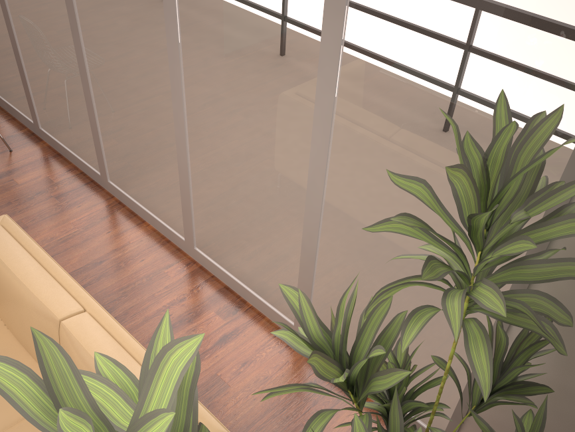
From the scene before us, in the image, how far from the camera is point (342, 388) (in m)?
1.77

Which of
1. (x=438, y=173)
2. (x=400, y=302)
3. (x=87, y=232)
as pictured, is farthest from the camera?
(x=87, y=232)

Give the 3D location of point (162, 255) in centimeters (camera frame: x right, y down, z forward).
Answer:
(-86, 27, 397)

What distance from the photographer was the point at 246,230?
3321 mm

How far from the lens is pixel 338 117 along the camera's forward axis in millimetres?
2460

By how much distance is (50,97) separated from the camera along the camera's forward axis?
4.50 m

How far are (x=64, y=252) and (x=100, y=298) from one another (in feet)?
1.73

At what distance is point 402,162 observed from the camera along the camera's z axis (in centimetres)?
231

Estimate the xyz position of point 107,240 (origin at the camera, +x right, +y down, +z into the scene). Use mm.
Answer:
(-1262, 168, 4067)

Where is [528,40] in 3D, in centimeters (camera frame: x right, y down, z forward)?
(70, -50, 180)

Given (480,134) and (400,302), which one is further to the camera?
(400,302)

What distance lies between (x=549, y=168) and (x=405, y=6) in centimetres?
71

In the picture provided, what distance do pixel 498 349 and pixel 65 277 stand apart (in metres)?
1.88

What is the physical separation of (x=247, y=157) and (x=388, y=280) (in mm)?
957

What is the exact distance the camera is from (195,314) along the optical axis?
3.56 meters

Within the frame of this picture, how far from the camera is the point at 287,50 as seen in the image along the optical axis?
2.52 meters

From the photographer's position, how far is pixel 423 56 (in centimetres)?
206

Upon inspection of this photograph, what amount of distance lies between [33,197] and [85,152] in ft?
1.69

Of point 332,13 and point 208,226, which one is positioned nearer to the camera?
point 332,13

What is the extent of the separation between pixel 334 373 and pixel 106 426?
910mm

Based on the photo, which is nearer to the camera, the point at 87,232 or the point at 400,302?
the point at 400,302

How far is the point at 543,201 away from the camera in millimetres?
1502

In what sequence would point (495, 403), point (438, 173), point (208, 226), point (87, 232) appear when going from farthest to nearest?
point (87, 232) → point (208, 226) → point (438, 173) → point (495, 403)
